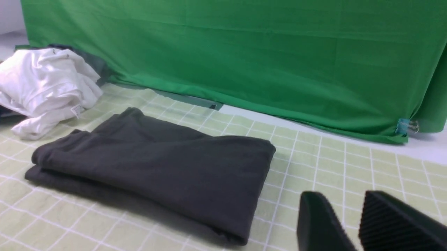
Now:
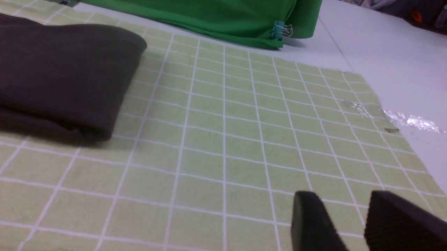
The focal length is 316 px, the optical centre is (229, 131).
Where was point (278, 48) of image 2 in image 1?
[402, 143]
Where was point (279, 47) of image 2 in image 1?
[404, 142]
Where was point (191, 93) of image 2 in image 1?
hidden
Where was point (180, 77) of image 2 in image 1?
[303, 179]
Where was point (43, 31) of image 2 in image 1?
[202, 145]
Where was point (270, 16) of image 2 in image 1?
[393, 115]
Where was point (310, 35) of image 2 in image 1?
[440, 129]
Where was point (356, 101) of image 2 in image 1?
out of view
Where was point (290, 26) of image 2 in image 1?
[415, 123]
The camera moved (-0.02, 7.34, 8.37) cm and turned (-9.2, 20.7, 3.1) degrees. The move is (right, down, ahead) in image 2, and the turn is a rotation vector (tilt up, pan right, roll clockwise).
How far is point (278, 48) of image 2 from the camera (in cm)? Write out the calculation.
Same point in image 1: (402, 143)
Lens distortion: small
With the camera's turn undone = (402, 143) rotated by (9.2, -20.7, -3.1) degrees = (273, 88)
Shift in y = 88 - 48 = 40 px
Pixels from centre = 88 - 131 = -43 px
Depth = (focal length * move down - pixels from centre * move ahead) / shift = (316 * 7.34 - (-43) * 8.37) / 40 = (2319.44 - (-359.91)) / 40 = 2679.35 / 40 = 67.0 cm
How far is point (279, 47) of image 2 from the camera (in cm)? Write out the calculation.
Same point in image 1: (404, 142)
Lens distortion: small
With the camera's turn undone = (404, 142) rotated by (9.2, -20.7, -3.1) degrees = (275, 87)
Shift in y = 87 - 47 = 40 px
Pixels from centre = 87 - 131 = -44 px
Depth = (focal length * move down - pixels from centre * move ahead) / shift = (316 * 7.34 - (-44) * 8.37) / 40 = (2319.44 - (-368.28)) / 40 = 2687.72 / 40 = 67.2 cm
